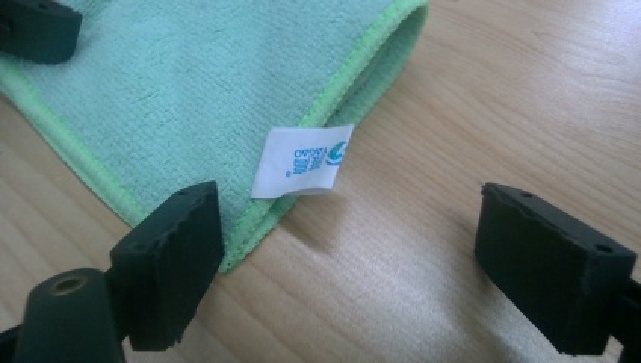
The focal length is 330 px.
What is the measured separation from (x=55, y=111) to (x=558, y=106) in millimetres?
184

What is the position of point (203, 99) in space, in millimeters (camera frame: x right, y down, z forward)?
(-36, -26, 102)

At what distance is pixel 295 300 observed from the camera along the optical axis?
0.317 ft

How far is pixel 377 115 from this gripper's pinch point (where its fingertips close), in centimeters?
3.9

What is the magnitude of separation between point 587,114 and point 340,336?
121 millimetres

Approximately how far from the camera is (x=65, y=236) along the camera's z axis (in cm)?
10.8

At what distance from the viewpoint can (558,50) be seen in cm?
13.8

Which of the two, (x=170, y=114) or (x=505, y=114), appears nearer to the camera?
(x=170, y=114)

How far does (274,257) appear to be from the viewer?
102 mm

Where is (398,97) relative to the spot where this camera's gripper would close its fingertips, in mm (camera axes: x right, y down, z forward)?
(22, -42, 17)

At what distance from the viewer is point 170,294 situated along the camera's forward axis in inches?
2.53

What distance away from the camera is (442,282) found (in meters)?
0.097

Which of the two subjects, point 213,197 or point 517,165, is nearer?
point 213,197

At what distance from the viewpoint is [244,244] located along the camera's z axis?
3.67 inches

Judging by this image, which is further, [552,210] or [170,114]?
[170,114]

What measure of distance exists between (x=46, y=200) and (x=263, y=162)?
0.086m

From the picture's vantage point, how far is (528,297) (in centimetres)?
7.2

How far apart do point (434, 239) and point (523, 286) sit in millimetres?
32

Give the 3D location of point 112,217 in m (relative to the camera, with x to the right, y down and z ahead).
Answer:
(-0.066, 0.011, 0.104)

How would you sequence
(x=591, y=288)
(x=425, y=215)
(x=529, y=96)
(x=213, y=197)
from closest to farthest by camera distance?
(x=591, y=288) < (x=213, y=197) < (x=425, y=215) < (x=529, y=96)

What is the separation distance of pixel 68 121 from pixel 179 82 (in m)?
0.041

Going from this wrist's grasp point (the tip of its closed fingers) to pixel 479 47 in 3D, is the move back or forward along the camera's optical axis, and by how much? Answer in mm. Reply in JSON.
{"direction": "forward", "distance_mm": 28}

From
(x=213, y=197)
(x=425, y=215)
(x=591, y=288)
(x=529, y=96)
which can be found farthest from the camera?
(x=529, y=96)

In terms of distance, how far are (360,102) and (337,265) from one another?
53 millimetres

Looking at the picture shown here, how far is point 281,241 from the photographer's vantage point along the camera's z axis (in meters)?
0.105

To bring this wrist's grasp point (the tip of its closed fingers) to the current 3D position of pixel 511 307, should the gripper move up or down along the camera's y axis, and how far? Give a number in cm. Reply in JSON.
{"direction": "down", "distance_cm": 2.8}

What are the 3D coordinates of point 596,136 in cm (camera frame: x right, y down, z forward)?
(10.0, -1.6, 11.8)
